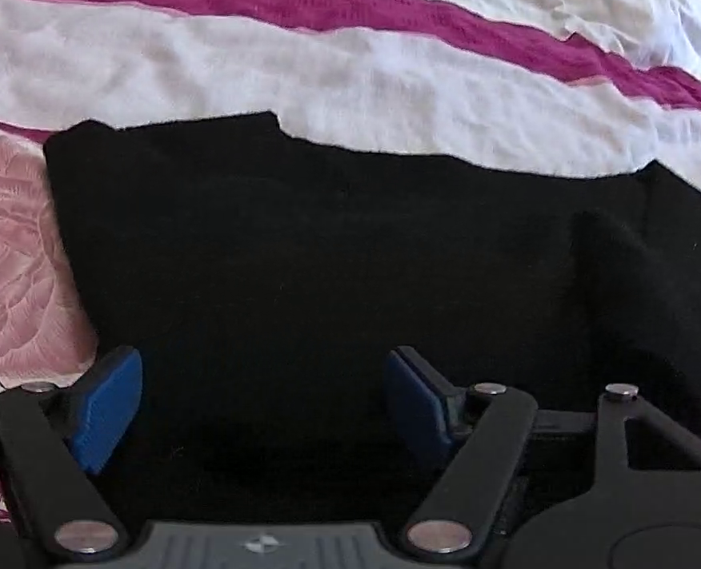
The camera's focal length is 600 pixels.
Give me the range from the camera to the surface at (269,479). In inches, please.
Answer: 6.3 inches.
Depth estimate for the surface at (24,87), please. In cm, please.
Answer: 28.6 centimetres.
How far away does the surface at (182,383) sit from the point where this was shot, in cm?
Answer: 17.0 centimetres.
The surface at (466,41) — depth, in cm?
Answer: 48.0 centimetres.
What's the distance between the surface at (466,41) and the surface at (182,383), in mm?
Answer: 418 millimetres.
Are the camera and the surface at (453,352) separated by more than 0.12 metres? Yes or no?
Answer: Yes.
